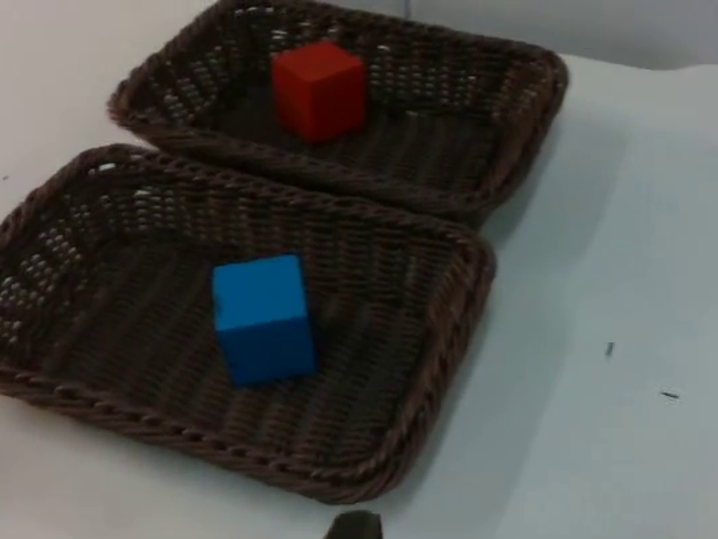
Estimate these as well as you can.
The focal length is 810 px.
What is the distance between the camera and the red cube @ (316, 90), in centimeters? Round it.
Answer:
58 cm
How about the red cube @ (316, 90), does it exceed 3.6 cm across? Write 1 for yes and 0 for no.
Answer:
1
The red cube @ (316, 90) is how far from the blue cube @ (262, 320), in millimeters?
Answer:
218 mm
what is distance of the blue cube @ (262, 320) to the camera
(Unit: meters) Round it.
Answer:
0.44 m
